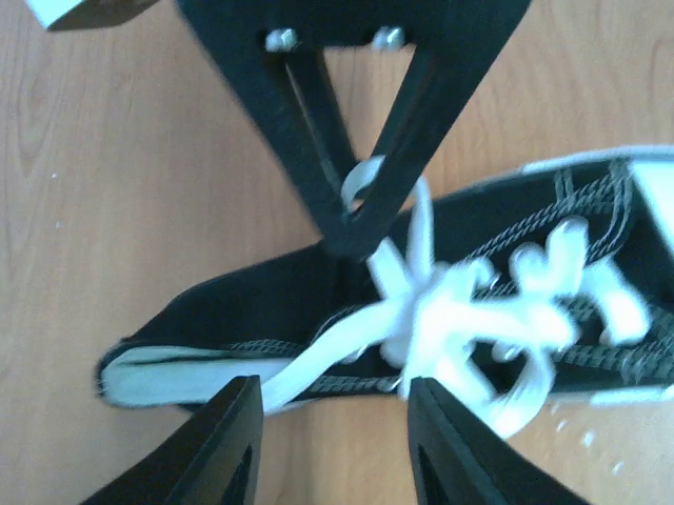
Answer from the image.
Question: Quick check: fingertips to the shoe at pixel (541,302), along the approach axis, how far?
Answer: 35mm

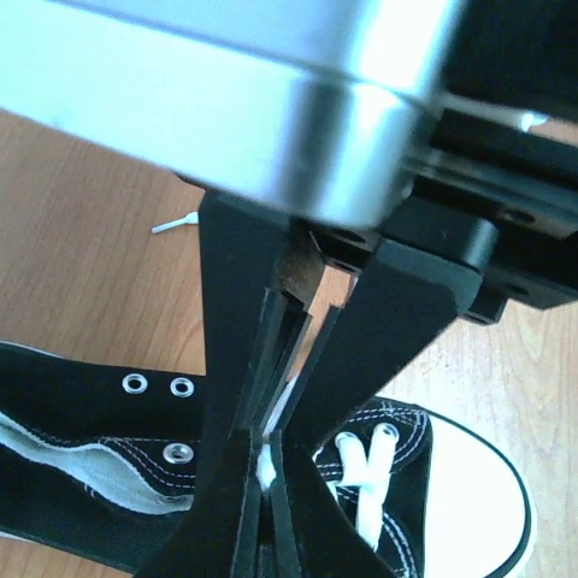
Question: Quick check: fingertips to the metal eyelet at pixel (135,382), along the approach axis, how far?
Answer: 70mm

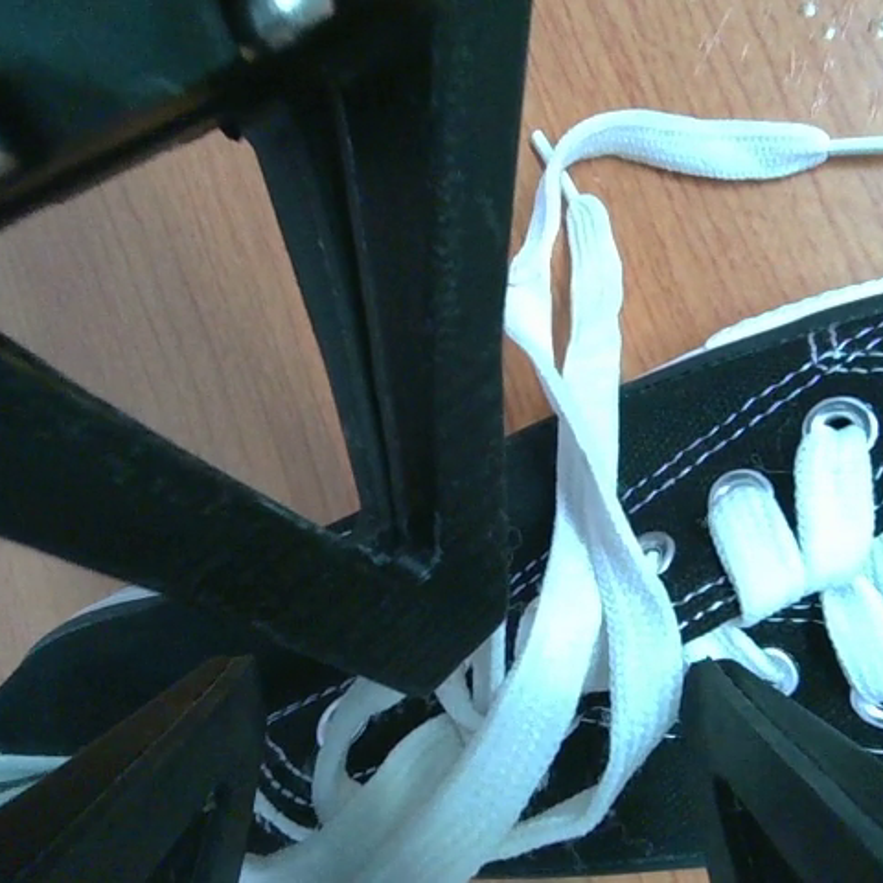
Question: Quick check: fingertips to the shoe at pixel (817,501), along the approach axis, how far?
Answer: 14mm

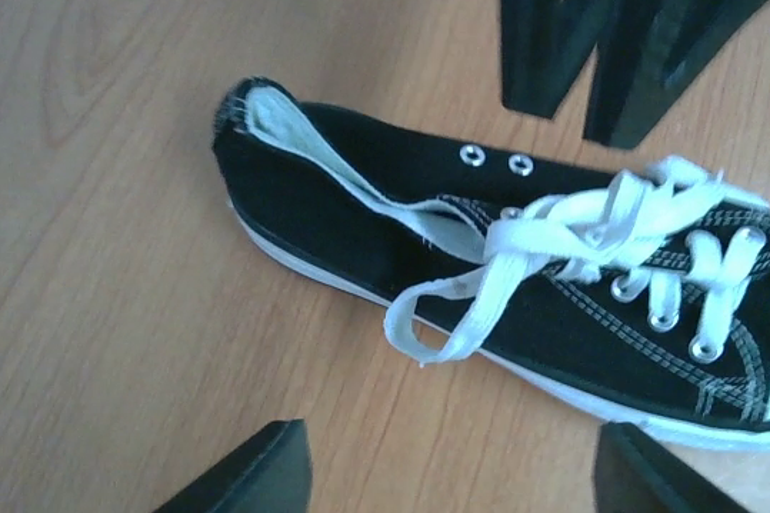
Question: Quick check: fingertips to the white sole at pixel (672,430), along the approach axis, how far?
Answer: 76mm

